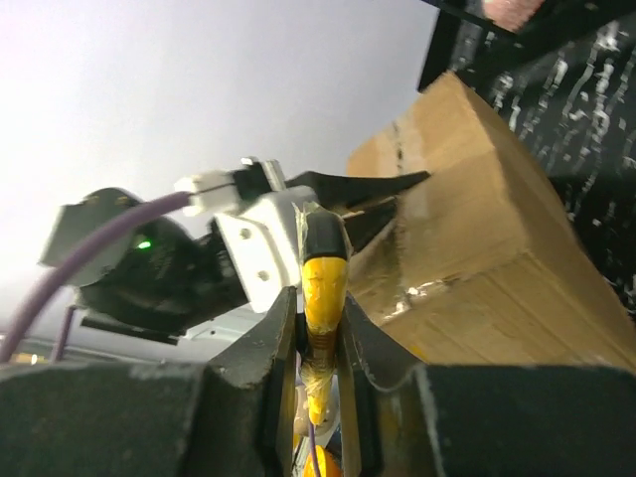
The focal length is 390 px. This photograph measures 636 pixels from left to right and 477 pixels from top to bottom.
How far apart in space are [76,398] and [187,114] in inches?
32.26

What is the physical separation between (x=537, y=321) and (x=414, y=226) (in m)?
0.091

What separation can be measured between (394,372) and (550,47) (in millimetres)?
518

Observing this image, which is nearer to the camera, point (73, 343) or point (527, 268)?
point (527, 268)

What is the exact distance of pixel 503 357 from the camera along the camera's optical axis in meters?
0.219

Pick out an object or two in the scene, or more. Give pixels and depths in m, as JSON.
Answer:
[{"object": "box", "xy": [487, 229], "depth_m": 0.203}]

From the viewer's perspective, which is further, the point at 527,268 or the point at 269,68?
the point at 269,68

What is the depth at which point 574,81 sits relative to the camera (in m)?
0.433

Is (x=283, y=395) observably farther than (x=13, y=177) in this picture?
No

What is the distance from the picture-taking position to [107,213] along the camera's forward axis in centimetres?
23.4

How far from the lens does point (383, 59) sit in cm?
81.7

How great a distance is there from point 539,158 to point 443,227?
11.86 inches

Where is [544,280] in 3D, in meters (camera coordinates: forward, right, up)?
(0.191, 0.110, -0.019)

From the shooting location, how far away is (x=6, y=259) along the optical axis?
75.7 cm

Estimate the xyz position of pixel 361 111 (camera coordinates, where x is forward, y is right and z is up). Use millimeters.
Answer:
(831, 84, 280)

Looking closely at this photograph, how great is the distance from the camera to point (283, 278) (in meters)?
0.161

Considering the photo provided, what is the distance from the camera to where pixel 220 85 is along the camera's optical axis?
76.7cm

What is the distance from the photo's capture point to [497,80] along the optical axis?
0.581 meters
